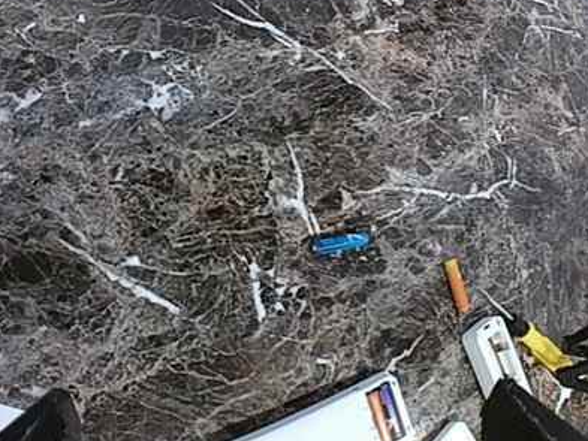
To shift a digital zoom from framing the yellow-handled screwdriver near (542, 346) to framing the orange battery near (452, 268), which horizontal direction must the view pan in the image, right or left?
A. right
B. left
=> B. left
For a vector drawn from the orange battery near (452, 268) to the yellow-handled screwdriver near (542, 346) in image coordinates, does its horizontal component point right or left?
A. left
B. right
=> B. right
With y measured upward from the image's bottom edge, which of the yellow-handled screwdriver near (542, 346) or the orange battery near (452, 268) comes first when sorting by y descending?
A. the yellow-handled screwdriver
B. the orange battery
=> B. the orange battery
